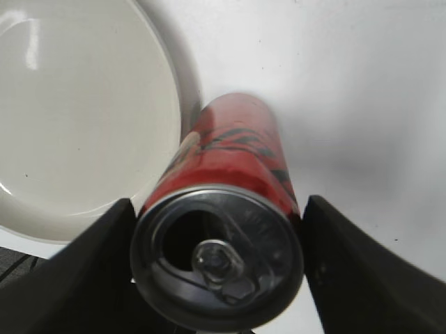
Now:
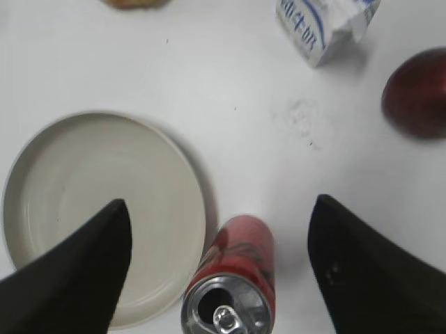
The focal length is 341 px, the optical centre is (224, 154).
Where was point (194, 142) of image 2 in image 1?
out of view
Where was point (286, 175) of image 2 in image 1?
[294, 23]
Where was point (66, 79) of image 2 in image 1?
out of view
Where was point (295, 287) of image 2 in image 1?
[308, 179]
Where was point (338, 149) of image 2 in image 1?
out of view
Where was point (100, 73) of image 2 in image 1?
out of view
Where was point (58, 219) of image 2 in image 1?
out of view
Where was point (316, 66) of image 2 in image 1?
out of view
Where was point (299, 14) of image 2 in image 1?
out of view
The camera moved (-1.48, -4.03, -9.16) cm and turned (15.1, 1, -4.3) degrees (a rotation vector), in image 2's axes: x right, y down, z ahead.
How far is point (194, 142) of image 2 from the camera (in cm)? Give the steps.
Match in image 1: out of view, so can't triangulate
Depth ≈ 33.7 cm
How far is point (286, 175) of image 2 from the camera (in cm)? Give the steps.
Match in image 1: (294, 23)
Lens distortion: small
Corrected for the turn = (294, 23) rotated by (-15.1, -1, 4.3) degrees = (290, 124)
Shift in y = 124 - 175 = -51 px
Pixels from centre = 124 - 154 = -30 px
Depth = (focal length * move down - pixels from centre * move ahead) / shift = (341 * (-4.03) - (-30) * (-9.16)) / (-51) = (-1374.23 - 274.8) / (-51) = -1649.03 / (-51) = 32.3 cm
